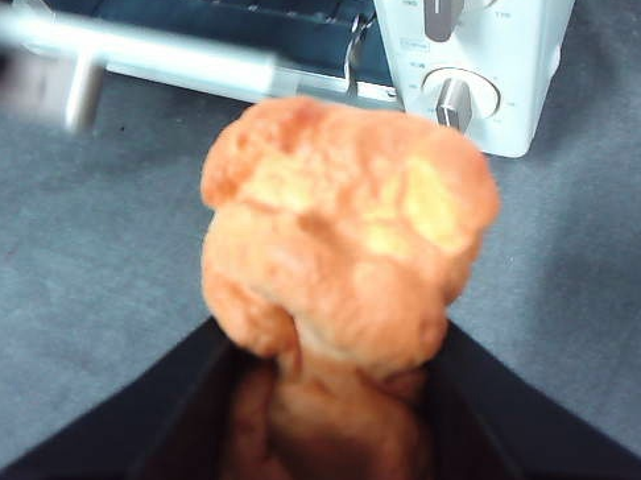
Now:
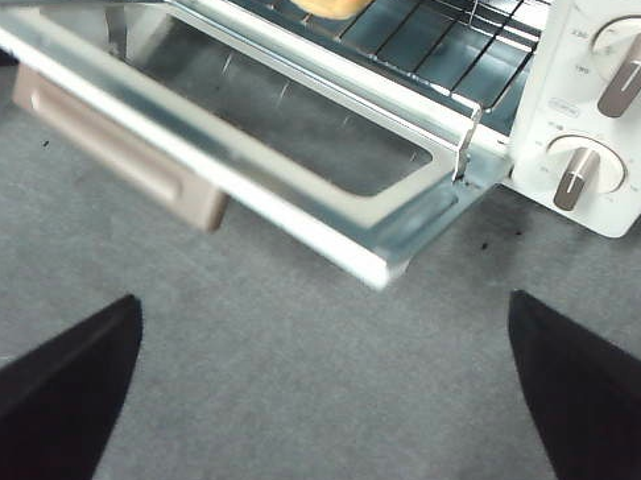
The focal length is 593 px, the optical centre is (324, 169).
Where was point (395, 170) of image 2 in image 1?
hidden
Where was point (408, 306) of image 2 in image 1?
hidden
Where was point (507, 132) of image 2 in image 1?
[390, 83]
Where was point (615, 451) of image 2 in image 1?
on the gripper
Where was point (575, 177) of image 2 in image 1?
[446, 109]
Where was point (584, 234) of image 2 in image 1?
[503, 161]
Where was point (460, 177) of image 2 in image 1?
hidden
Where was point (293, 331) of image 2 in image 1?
hidden
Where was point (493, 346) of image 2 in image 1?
hidden
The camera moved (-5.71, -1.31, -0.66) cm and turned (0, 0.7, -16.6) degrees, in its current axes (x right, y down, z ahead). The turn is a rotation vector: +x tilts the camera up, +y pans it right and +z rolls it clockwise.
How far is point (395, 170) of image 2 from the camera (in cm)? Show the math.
In image 1: hidden, so can't triangulate
Depth ≈ 38.7 cm
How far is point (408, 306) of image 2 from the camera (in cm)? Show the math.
In image 1: hidden, so can't triangulate
Depth ≈ 33.9 cm
